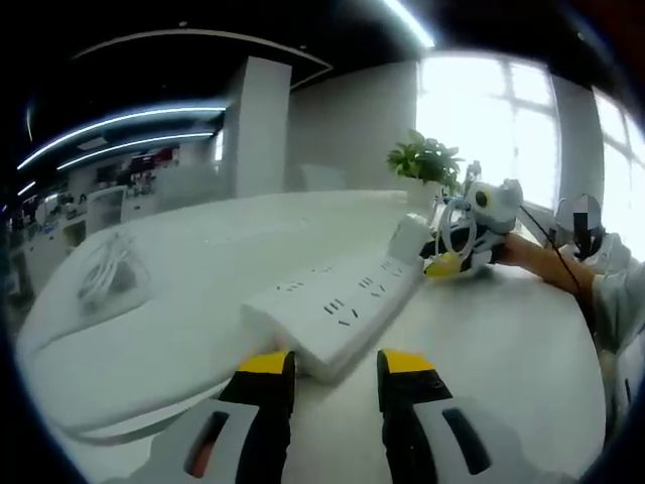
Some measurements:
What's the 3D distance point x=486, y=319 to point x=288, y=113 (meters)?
4.45 m
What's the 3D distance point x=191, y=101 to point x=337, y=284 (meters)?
4.60 m
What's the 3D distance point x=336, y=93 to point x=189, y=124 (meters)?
3.18 m
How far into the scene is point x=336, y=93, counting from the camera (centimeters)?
265 cm
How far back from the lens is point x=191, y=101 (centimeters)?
261 cm
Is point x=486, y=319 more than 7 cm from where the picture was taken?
yes
